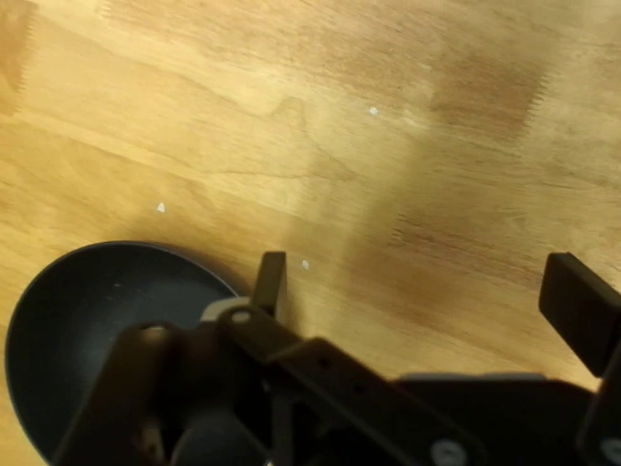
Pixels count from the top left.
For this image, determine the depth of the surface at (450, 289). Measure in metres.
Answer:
0.298 m
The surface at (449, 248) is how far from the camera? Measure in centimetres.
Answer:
29.3 cm
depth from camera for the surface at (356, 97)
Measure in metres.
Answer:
0.289 m
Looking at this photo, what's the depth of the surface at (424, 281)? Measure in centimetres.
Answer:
30.0 cm
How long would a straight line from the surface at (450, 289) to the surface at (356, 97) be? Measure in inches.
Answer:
5.3 in
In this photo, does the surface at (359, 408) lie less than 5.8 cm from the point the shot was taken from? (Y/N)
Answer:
N
